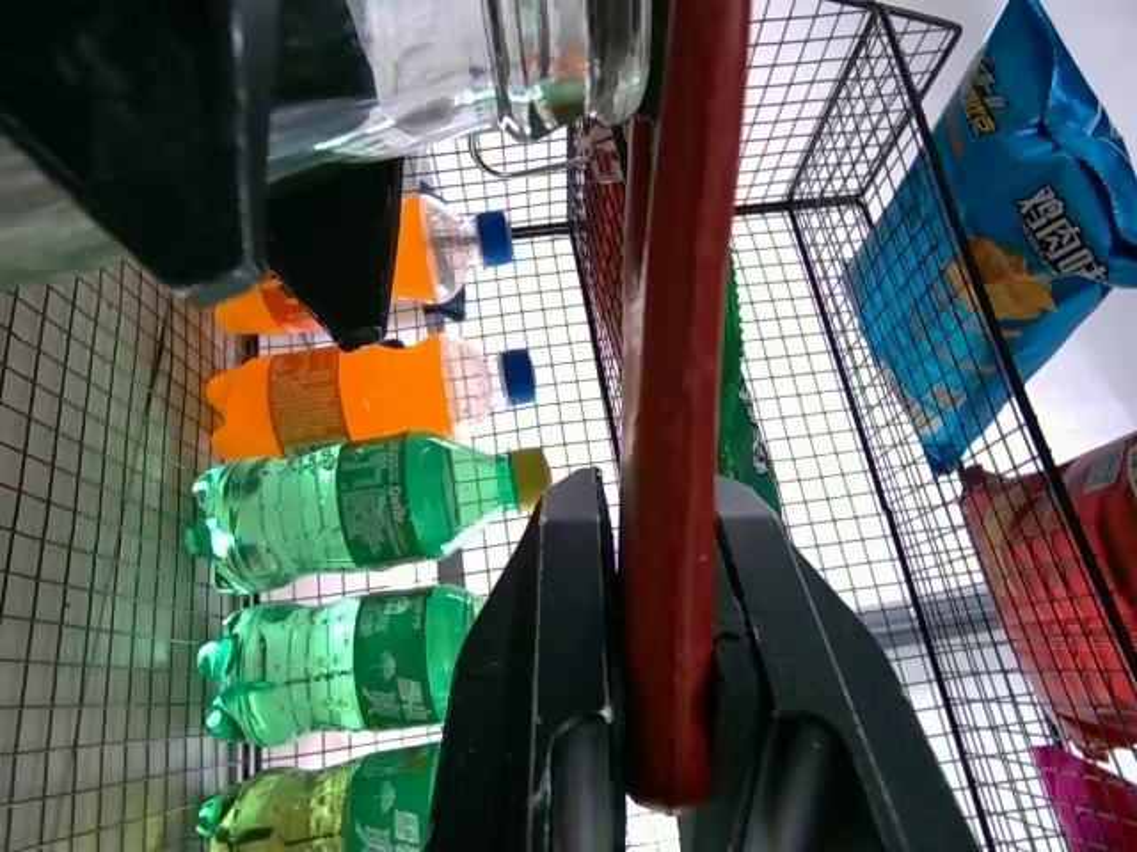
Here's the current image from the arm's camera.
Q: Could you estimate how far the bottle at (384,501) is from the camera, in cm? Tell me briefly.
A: About 31.2 cm from the camera.
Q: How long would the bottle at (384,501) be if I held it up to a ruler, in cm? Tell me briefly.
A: I'd guess 17.1 cm.
